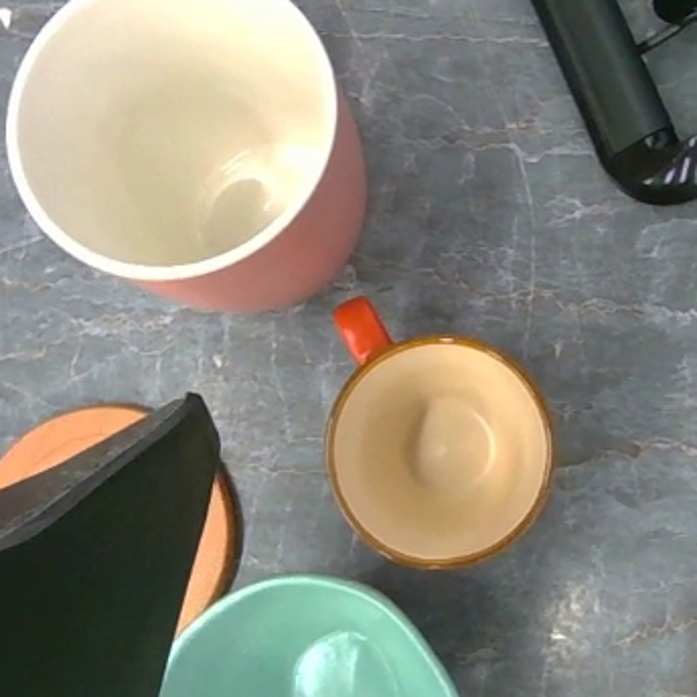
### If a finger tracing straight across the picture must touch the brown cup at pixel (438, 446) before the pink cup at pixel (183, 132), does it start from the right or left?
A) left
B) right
B

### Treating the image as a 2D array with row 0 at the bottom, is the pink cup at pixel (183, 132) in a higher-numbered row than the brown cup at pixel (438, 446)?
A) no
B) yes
B

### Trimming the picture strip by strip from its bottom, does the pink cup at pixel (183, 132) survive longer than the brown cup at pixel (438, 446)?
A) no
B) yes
B

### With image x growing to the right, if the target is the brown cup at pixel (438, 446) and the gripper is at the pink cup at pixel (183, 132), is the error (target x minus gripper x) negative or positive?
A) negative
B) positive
B

